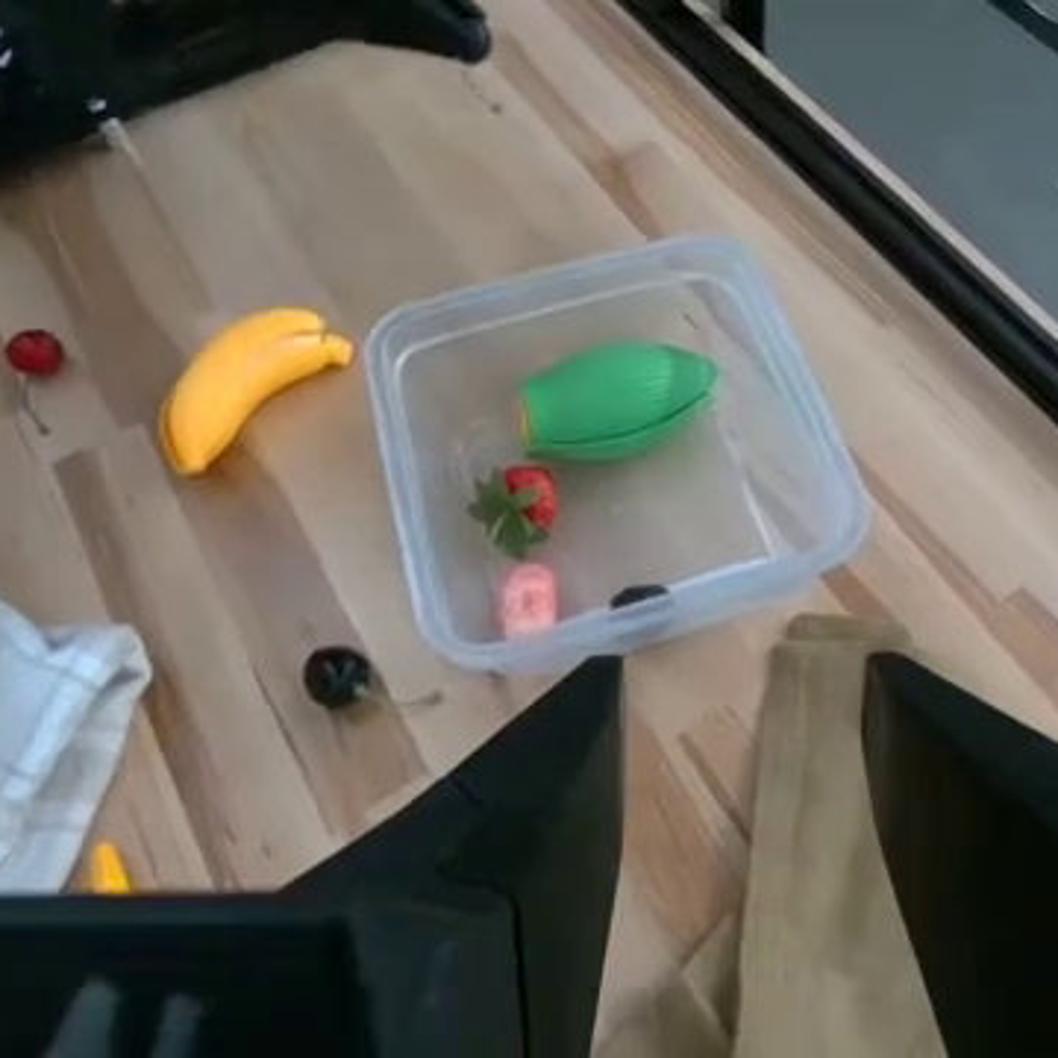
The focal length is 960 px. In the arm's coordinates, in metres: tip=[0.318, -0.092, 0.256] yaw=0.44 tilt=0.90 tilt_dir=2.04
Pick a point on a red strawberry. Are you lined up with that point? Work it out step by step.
Red strawberry: at (524, 504)
Spot straight below the gripper: (724, 967)
Gap right in the picture ≈ -0.079 m
Gap up in the picture ≈ 0.171 m
Picture right, in the arm's axes = (cos(yaw), sin(yaw)) = (cos(0.44), sin(0.44)) = (0.905, 0.426)
Picture up, in the arm's axes = (-sin(yaw), cos(yaw)) = (-0.426, 0.905)
Move = gap right × picture right + gap up × picture up = -0.079 × (0.905, 0.426) + 0.171 × (-0.426, 0.905) = (-0.144, 0.121) m
New position = tip + move = (0.318, -0.092) + (-0.144, 0.121) = (0.174, 0.029) m
Distance to move = √((-0.144)² + 0.121²) = 0.188 m
Lined up (within 0.02 m)? 0.188 ≥ 0.02, so no
